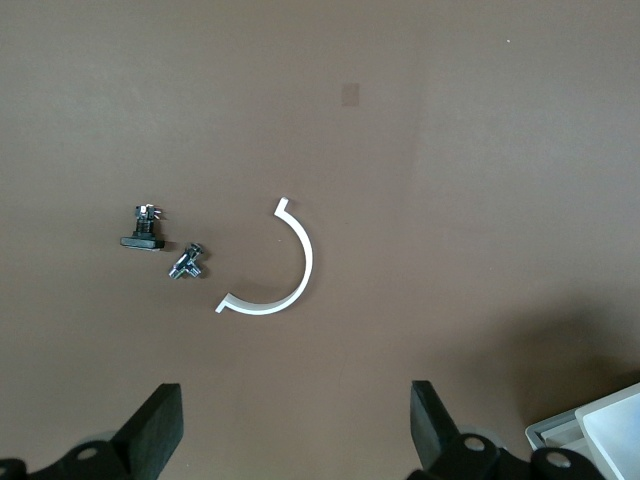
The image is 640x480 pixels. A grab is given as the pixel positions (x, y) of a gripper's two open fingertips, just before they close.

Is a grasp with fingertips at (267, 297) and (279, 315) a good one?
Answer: Yes

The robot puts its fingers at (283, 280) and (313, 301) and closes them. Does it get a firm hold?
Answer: Yes

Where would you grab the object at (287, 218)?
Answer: [[290, 283], [309, 294]]

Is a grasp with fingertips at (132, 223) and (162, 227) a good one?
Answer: Yes

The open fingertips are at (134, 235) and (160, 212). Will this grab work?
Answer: No

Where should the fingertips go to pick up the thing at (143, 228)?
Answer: [[131, 219], [170, 247]]

